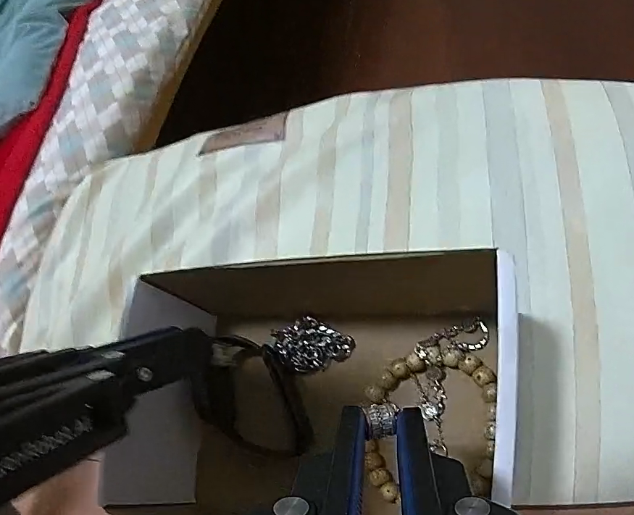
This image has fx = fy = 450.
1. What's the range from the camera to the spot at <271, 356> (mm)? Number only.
230
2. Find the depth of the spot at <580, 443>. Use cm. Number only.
16.0
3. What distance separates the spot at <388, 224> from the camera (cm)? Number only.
25.0
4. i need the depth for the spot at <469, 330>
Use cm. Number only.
20.1
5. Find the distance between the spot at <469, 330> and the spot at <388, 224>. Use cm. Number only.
7.9
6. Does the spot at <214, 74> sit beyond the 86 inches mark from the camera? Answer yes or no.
no
